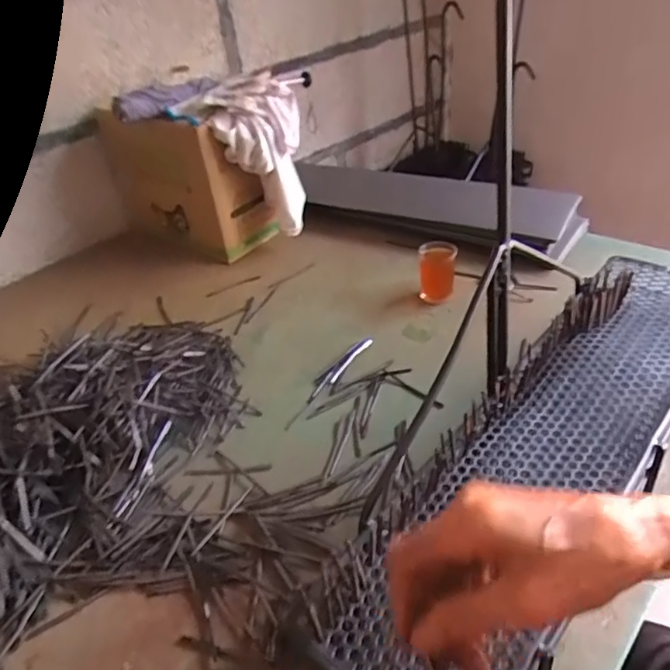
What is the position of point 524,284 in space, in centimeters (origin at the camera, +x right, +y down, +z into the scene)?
(28.8, -7.6, 84.9)

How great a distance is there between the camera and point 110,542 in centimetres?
53.9

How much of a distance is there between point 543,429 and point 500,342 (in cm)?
8.9

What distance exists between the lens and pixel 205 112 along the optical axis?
2.777ft

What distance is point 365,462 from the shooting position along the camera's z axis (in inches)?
23.65

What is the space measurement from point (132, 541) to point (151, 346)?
0.907 feet

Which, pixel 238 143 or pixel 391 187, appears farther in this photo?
pixel 391 187

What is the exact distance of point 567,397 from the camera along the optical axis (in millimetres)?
543

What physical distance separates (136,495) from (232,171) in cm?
55.7

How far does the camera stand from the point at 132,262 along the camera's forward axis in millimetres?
1010

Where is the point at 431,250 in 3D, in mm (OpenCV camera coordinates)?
(143, -126, 828)

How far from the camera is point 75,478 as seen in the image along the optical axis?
59.4 centimetres

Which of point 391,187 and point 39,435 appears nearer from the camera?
point 39,435

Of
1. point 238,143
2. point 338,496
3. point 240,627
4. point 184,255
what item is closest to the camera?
point 240,627

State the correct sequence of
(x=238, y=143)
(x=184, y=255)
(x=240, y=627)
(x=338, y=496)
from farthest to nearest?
(x=184, y=255)
(x=238, y=143)
(x=338, y=496)
(x=240, y=627)

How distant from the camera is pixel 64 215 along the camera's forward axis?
109.6 centimetres

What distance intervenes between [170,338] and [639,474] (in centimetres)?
62.0

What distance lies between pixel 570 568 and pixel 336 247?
82.8 centimetres

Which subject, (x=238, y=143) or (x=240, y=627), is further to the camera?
(x=238, y=143)

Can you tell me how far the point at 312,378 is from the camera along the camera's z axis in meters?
0.742

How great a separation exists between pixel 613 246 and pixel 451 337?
1.216 feet

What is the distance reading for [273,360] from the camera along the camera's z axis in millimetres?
773

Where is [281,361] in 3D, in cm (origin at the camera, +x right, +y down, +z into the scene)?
(-7.4, 3.7, 77.4)
